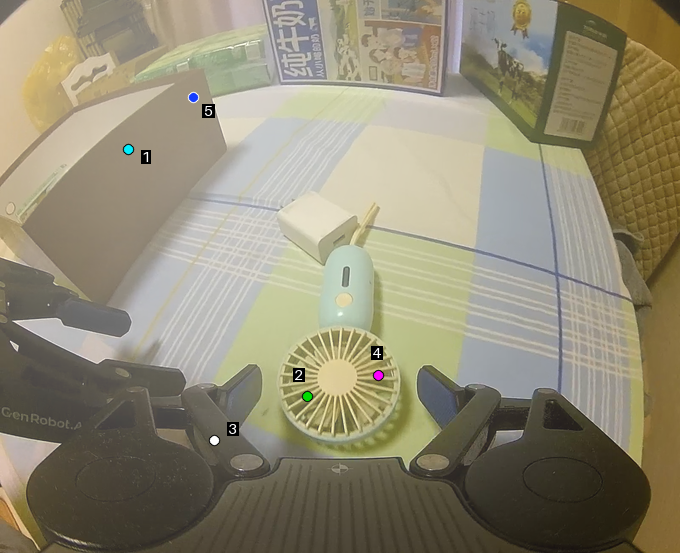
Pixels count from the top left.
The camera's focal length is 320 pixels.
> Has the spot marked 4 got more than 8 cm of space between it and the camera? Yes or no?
Yes
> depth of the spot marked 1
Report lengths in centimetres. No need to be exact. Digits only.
21
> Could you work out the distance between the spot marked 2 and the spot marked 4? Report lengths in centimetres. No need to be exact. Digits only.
4
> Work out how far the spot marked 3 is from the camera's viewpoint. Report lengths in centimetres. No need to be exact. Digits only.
7
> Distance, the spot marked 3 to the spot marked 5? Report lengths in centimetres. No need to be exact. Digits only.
34
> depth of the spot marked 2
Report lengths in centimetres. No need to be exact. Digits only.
15
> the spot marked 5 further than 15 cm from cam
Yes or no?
Yes
